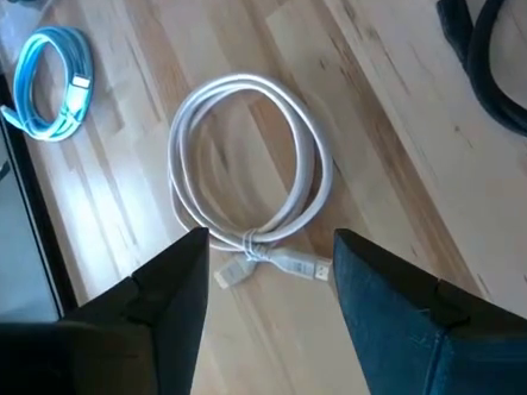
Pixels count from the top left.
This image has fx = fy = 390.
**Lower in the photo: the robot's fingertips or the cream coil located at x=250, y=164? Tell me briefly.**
In the photo, the robot's fingertips appear lower than the cream coil located at x=250, y=164.

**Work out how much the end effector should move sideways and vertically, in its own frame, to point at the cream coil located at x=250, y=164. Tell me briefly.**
Move 0.3 cm to the left and 3.3 cm down.

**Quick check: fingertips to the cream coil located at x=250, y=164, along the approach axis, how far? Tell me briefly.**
About 20.0 cm, forward only.

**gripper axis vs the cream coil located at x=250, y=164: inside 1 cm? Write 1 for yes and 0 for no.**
0

